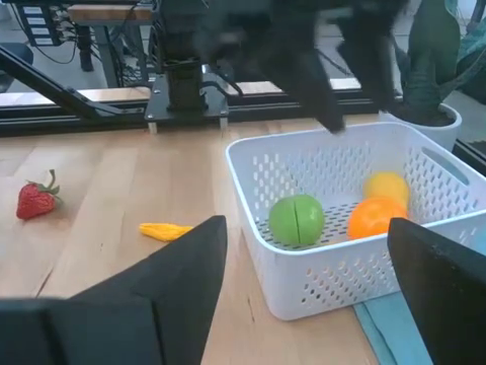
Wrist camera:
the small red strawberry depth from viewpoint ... 330 mm
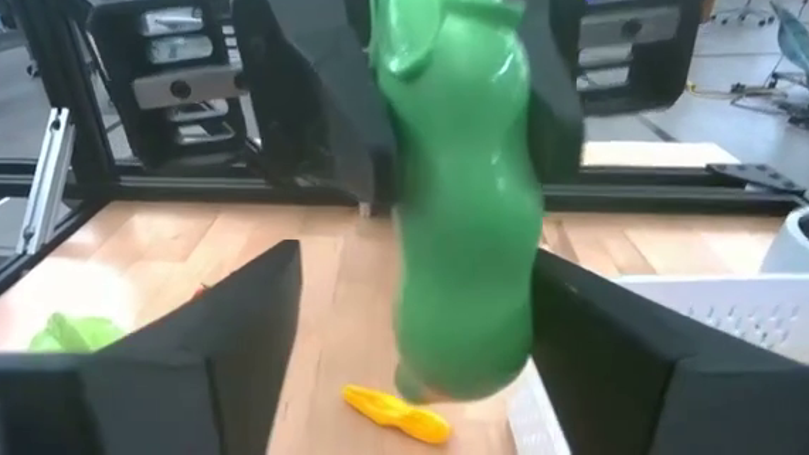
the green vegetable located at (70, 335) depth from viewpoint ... 284 mm
